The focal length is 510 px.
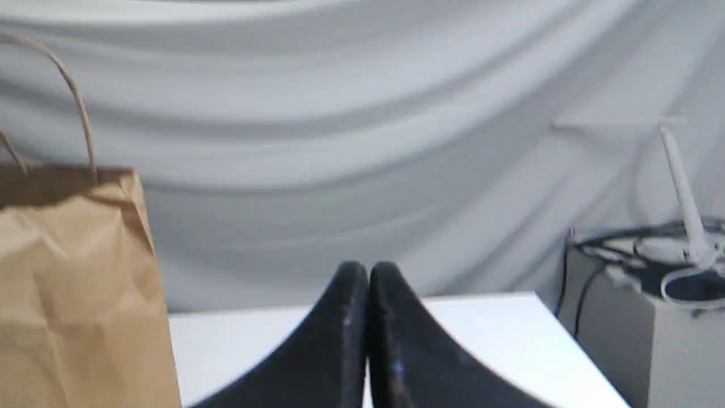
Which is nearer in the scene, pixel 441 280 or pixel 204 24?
pixel 204 24

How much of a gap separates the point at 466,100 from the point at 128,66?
69.9cm

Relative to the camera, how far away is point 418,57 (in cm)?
105.7

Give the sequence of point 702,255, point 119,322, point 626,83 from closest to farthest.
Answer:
point 119,322 → point 702,255 → point 626,83

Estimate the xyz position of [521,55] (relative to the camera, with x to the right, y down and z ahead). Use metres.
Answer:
(0.321, -0.250, 1.076)

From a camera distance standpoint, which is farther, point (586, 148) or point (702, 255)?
point (586, 148)

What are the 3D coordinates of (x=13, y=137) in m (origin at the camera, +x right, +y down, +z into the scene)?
(-0.740, -0.079, 1.083)

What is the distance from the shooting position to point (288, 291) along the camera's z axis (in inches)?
47.74

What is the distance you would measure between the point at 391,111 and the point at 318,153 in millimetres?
180

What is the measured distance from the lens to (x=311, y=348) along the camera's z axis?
0.253ft

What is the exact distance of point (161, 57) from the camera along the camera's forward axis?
1.056 metres

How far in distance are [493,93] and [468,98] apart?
0.175 ft

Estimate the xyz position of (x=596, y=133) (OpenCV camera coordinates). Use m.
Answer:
(0.501, -0.092, 1.135)

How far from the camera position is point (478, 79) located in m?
1.079

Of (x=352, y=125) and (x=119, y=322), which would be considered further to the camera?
(x=352, y=125)

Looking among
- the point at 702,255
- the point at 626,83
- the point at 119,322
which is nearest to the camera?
the point at 119,322

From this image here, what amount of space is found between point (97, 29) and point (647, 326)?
3.836 ft

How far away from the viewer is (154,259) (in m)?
0.306

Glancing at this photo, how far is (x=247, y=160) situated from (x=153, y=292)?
0.817m

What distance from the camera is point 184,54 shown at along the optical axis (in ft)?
3.458

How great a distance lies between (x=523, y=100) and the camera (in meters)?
1.100

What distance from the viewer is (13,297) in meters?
0.228

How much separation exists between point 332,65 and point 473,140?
341mm
